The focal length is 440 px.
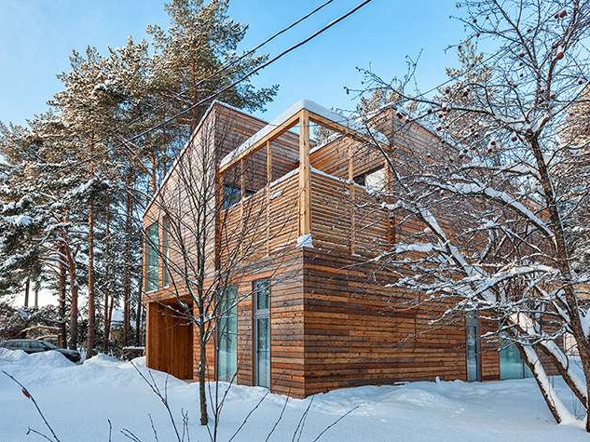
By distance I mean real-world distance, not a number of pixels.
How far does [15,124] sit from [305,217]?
75.3ft

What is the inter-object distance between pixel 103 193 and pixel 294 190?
45.5 feet

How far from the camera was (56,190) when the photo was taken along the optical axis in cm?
2144

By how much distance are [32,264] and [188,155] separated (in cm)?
1827

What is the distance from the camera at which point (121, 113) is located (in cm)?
1899

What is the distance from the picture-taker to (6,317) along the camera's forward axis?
22469 mm

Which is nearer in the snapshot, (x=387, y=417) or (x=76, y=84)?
(x=387, y=417)

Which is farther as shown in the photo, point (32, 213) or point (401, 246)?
point (32, 213)

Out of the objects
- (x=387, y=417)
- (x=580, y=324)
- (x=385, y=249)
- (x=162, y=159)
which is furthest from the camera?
(x=162, y=159)

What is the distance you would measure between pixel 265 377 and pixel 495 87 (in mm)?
6296

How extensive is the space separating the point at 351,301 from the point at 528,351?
10.5 ft

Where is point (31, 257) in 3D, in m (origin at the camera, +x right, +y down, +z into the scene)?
(-12.25, 1.69, 20.68)

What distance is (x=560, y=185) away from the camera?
570 centimetres

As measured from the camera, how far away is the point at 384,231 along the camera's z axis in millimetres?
9224

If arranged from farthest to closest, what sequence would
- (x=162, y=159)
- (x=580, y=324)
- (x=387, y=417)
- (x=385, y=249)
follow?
(x=162, y=159) > (x=385, y=249) > (x=387, y=417) > (x=580, y=324)

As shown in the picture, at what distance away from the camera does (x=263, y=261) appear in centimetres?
873

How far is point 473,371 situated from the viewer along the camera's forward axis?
10.6 meters

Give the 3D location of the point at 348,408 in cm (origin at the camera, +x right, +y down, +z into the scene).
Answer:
(83, 292, 688)

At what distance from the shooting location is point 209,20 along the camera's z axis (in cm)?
1902

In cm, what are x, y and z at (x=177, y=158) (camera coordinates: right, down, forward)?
(-207, -110, 784)

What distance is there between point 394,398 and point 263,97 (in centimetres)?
1678

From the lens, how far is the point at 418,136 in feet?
35.9
